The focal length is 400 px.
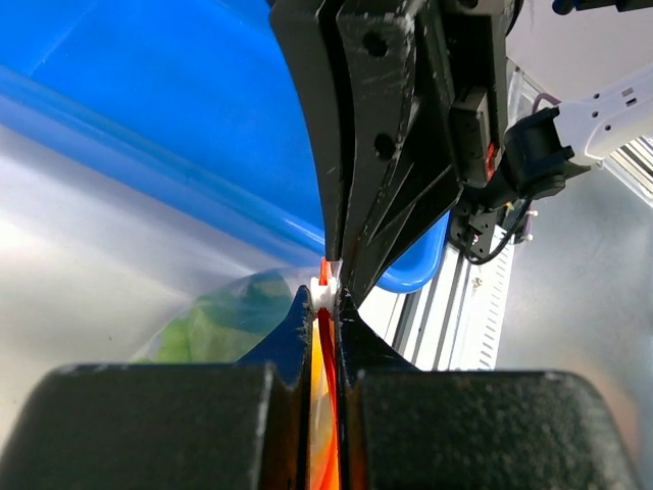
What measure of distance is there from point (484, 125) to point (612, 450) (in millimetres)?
138

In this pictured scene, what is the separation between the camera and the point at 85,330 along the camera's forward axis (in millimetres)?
300

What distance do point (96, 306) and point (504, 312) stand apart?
46.5 cm

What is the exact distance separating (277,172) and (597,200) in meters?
0.605

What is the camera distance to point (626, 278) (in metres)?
0.668

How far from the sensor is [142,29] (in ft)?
1.312

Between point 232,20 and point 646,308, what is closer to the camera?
point 232,20

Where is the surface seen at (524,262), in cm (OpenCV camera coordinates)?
(28.3, 3.1, 56.3)

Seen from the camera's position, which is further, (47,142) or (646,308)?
(646,308)

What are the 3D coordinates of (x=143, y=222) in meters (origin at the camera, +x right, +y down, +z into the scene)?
(-0.161, -0.017, 0.345)

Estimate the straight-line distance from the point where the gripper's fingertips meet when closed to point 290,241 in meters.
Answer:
0.135

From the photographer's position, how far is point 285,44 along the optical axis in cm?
12.6

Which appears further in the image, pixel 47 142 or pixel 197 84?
pixel 197 84

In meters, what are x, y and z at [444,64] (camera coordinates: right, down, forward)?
(0.038, -0.057, 0.127)

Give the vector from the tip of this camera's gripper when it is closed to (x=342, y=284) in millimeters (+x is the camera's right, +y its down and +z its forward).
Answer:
(8, -1, 9)

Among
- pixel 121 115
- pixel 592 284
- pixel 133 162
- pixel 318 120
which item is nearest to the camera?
pixel 318 120

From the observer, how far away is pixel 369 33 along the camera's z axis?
0.362ft

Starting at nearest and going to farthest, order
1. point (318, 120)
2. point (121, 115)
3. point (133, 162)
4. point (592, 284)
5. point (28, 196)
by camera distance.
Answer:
1. point (318, 120)
2. point (133, 162)
3. point (28, 196)
4. point (121, 115)
5. point (592, 284)

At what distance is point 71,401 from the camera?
32 millimetres

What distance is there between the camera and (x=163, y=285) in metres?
0.337

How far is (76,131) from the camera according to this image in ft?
0.762

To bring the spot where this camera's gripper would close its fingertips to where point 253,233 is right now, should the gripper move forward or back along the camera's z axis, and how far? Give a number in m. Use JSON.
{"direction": "forward", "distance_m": 0.194}

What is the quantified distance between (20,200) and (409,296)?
379 millimetres

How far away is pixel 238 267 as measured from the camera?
372mm

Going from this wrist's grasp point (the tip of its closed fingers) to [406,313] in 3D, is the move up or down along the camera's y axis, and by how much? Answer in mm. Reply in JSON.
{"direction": "down", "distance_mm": 65}

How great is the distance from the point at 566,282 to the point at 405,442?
66.7 centimetres

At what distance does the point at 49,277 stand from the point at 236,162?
19.1 centimetres
